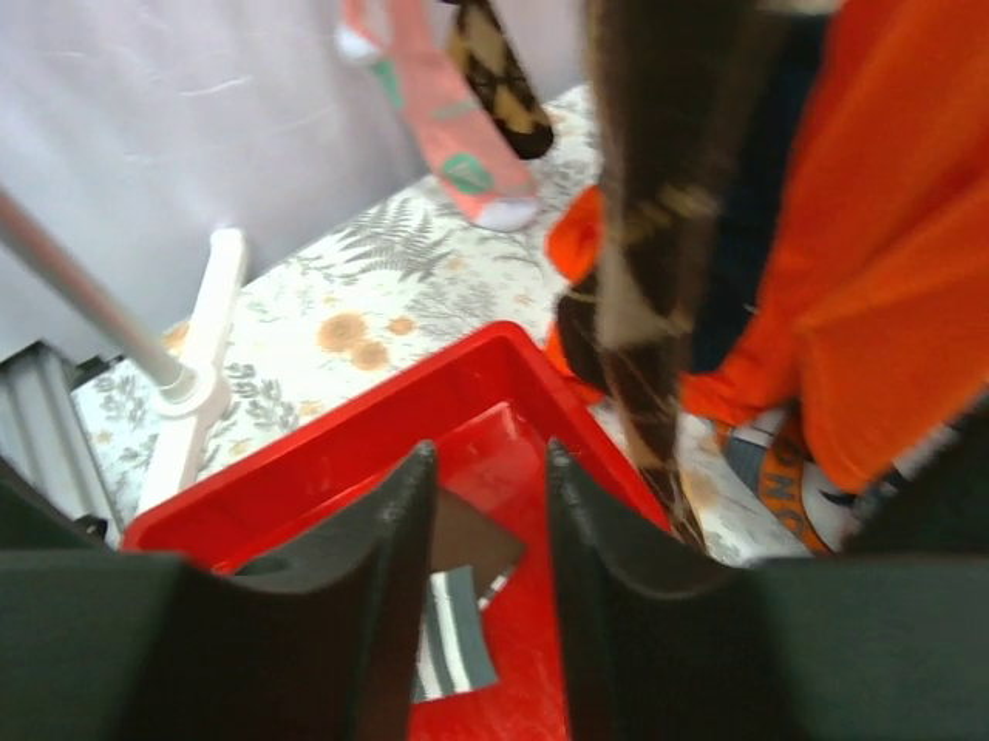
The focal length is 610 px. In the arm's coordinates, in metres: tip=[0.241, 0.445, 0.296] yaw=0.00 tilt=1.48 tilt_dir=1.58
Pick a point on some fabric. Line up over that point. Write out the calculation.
Fabric: at (479, 47)
Where the gripper would land: (560, 657)
Error right in the image ≈ -0.026 m
Error up in the image ≈ 0.399 m
Image right, in the arm's axes = (cos(yaw), sin(yaw)) = (cos(0.00), sin(0.00)) = (1.000, 0.000)
Image up, in the arm's axes = (-sin(yaw), cos(yaw)) = (0.000, 1.000)
Move = error right × image right + error up × image up = -0.026 × (1.000, 0.000) + 0.399 × (0.000, 1.000) = (-0.026, 0.399) m
Goal = tip + move = (0.241, 0.445) + (-0.026, 0.399) = (0.215, 0.844) m
Length of the move = √((-0.026)² + 0.399²) = 0.400 m
Lined up before moving (within 0.02 m)? 0.400 ≥ 0.02, so no
